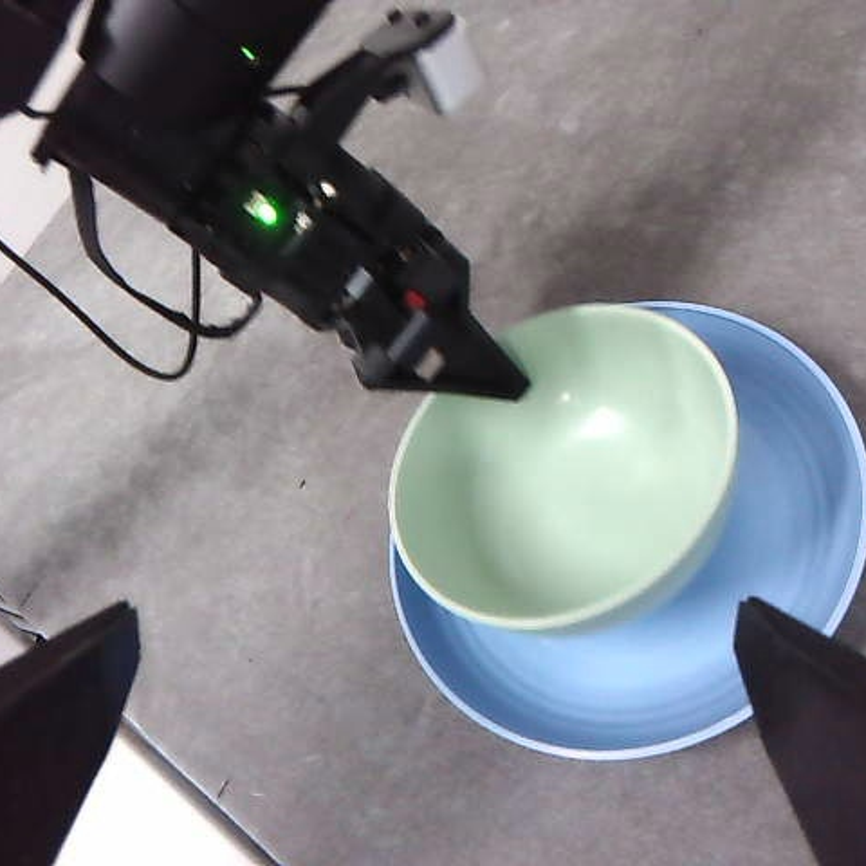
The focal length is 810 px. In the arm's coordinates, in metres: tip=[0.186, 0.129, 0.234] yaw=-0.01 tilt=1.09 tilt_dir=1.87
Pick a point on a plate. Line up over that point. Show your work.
Plate: at (644, 686)
Going straight down, the gripper lands at: (757, 854)
Gap right in the picture ≈ -0.026 m
Gap up in the picture ≈ 0.057 m
Picture right, in the arm's axes = (cos(yaw), sin(yaw)) = (cos(-0.01), sin(-0.01)) = (1.000, -0.010)
Picture up, in the arm's axes = (-sin(yaw), cos(yaw)) = (0.010, 1.000)
Move = gap right × picture right + gap up × picture up = -0.026 × (1.000, -0.010) + 0.057 × (0.010, 1.000) = (-0.025, 0.057) m
Goal = tip + move = (0.186, 0.129) + (-0.025, 0.057) = (0.161, 0.186) m
Distance to move = √((-0.025)² + 0.057²) = 0.062 m
Already lined up (within 0.02 m)? 0.062 ≥ 0.02, so no
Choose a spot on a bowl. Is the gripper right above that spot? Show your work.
Bowl: at (563, 506)
Going straight down, the gripper lands at: (757, 854)
Gap right in the picture ≈ -0.045 m
Gap up in the picture ≈ 0.135 m
Picture right, in the arm's axes = (cos(yaw), sin(yaw)) = (cos(-0.01), sin(-0.01)) = (1.000, -0.010)
Picture up, in the arm's axes = (-sin(yaw), cos(yaw)) = (0.010, 1.000)
Move = gap right × picture right + gap up × picture up = -0.045 × (1.000, -0.010) + 0.135 × (0.010, 1.000) = (-0.044, 0.135) m
Goal = tip + move = (0.186, 0.129) + (-0.044, 0.135) = (0.142, 0.264) m
Distance to move = √((-0.044)² + 0.135²) = 0.142 m
Lined up (within 0.02 m)? 0.142 ≥ 0.02, so no
